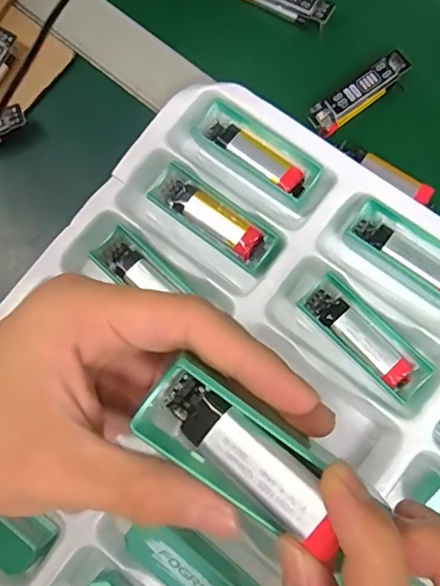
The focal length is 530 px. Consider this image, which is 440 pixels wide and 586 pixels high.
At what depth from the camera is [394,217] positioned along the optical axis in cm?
30.5

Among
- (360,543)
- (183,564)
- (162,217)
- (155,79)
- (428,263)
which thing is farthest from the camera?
(155,79)

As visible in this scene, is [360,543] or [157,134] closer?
[360,543]

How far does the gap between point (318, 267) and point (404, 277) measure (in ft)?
0.16

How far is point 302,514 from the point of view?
14.7 cm

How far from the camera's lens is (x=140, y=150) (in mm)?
323

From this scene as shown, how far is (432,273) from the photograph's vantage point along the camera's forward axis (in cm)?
30.0

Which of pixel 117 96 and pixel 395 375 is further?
pixel 117 96

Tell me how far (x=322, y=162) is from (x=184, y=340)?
0.629ft

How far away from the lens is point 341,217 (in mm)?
322

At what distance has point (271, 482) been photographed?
15.0 cm

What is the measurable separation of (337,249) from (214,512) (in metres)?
0.21

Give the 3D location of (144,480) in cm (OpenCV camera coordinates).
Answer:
(-2.2, 5.5, 15.5)

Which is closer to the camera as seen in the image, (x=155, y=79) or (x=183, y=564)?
(x=183, y=564)

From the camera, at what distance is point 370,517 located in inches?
5.33

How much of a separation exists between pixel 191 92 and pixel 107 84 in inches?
2.99

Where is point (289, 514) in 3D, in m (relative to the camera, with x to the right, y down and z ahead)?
(0.020, 0.062, 0.148)

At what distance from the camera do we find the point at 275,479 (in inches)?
5.91

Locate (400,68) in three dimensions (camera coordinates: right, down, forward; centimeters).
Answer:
(11.4, -14.2, 33.3)

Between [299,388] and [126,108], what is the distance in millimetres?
277

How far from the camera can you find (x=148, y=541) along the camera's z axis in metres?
0.28

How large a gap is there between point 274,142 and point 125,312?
195 millimetres

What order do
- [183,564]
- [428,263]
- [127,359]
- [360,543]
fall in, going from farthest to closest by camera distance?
[428,263] > [183,564] > [127,359] > [360,543]
